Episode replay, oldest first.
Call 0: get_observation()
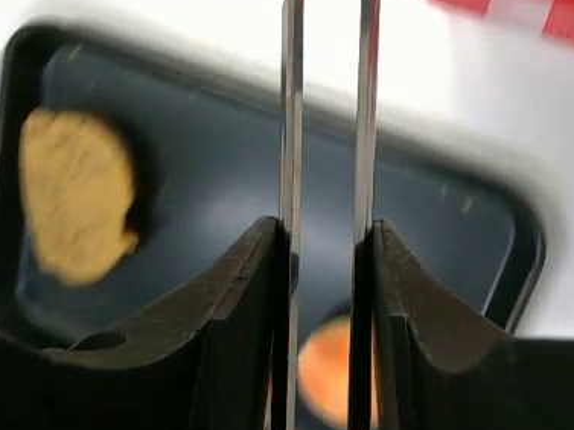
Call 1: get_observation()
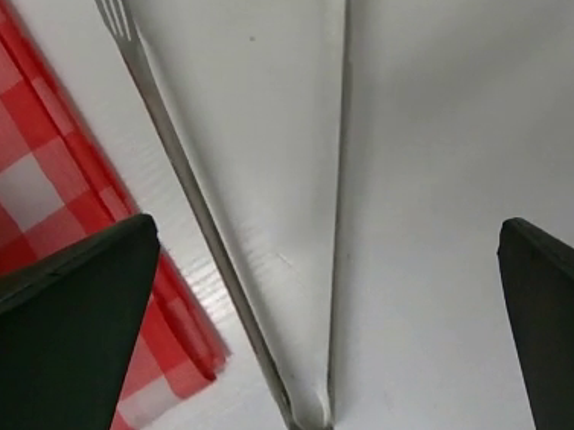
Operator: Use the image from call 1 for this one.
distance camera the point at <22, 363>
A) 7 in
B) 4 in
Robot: B
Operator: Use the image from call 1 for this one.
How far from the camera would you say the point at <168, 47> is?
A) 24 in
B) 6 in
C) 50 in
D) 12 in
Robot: D
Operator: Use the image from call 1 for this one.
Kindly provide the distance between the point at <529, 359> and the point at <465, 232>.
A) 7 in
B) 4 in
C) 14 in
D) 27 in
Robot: A
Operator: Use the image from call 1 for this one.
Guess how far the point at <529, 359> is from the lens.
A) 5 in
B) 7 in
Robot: A
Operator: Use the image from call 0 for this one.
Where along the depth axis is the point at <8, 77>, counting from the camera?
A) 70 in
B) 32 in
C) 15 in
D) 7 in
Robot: C
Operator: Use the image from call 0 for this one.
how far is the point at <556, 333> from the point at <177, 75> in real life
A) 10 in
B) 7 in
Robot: A
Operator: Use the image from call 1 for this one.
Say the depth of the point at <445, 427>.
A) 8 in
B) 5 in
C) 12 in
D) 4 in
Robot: C
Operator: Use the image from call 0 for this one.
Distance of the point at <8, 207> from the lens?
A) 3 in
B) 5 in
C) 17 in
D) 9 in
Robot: C
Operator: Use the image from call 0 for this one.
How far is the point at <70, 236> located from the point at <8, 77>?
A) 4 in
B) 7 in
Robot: A
